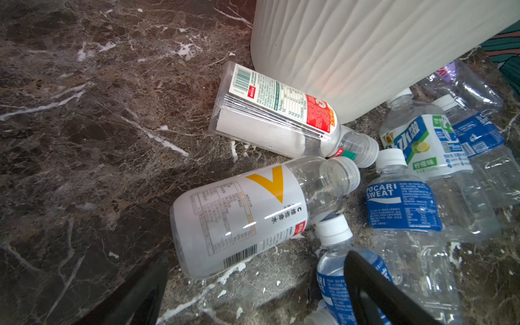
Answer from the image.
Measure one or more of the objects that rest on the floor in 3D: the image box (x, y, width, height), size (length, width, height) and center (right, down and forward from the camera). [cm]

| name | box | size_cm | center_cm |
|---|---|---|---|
| clear plastic bottle | [170, 156, 190, 123] | [18.0, 5.8, 7.1] | [1.7, 3.6, 18.2] |

